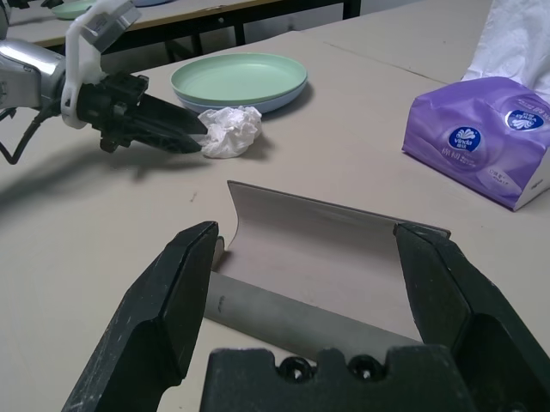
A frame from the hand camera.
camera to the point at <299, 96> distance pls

0.486m

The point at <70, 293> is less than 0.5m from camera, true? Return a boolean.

True

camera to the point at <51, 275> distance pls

0.256m

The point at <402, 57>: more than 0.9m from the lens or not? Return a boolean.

False

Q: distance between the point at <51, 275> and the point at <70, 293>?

0.029m

